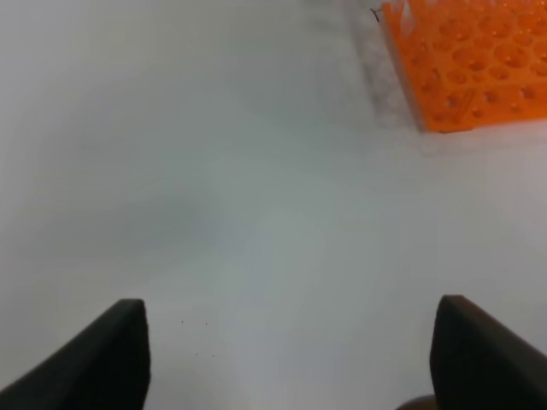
**What distance is the rack seen at 474,64 from the camera at? No need to be exact. Say it as you would aloud.**
four hundred eleven millimetres

**What distance is point 464,394 from the camera at? No need to be exact. Say it as you would aloud.**
one hundred seven millimetres

**What distance is point 309,55 from the camera at? No need to be exact. Say it as you would aloud.**
four hundred ninety-three millimetres

**What distance is point 498,178 from the camera at? No need to be exact. Say it as you would aloud.**
four hundred twenty-nine millimetres

**What distance is point 329,319 from the camera at? No need to be exact. Say it as you would aloud.**
three hundred fifty-nine millimetres

**What distance is point 324,226 from the camera at? No need to be exact. Say it as you would aloud.**
three hundred ninety-seven millimetres

**Is the gap between the camera and point 255,343 smaller than 200 millimetres? Answer yes or no.**
no

